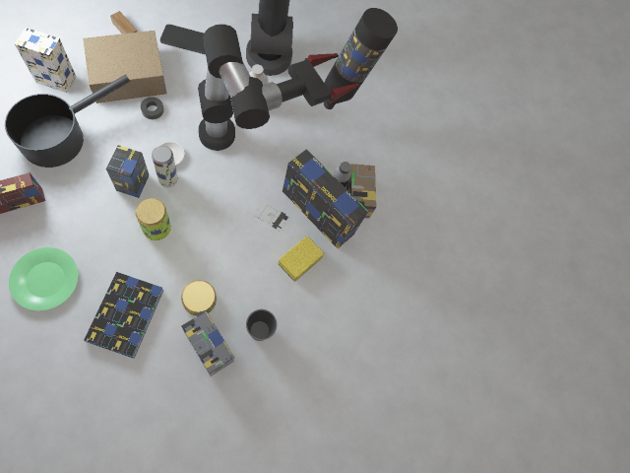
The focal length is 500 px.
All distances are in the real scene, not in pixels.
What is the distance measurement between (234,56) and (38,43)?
0.582m

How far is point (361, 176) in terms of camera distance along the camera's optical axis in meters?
1.368

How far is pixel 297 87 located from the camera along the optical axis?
3.870 feet

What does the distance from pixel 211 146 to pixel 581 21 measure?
4.529ft

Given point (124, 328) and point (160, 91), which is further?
point (160, 91)

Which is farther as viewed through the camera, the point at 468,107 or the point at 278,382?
the point at 468,107

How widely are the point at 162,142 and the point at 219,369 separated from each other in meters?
0.650

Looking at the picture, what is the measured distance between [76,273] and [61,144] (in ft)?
1.093

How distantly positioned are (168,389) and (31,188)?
1.957ft

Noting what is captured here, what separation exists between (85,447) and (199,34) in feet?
3.889

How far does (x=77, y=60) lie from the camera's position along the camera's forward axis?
145.0 centimetres

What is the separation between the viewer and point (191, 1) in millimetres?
1591

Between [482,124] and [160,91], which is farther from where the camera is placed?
[482,124]

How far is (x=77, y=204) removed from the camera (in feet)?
4.247

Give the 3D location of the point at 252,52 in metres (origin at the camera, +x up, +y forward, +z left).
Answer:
(0.535, 1.463, 0.183)

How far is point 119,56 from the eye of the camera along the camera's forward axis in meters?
1.378

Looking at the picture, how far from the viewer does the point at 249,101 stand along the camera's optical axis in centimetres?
109.2

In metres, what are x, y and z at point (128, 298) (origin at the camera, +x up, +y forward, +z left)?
(-0.150, 1.208, 0.455)

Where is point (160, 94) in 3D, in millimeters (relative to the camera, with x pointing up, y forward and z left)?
(414, 1447, 448)

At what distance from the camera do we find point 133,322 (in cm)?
118.9

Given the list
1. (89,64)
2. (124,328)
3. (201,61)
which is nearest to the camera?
(124,328)

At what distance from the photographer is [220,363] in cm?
113.6

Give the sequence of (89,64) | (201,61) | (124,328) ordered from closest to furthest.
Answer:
(124,328), (89,64), (201,61)
